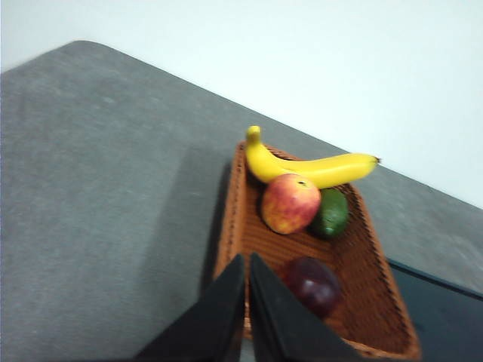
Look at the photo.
**Question:** Does dragging the wicker basket at (371, 320) rightward take it away from the middle of the image?
**Answer:** yes

**Question:** From the camera's point of view, which way should the gripper move to get away from the banana, right or left?
**Answer:** left

**Question:** Should the operator aim the camera further right or left to frame the dark green fruit at (329, 222) in the middle?
**Answer:** right

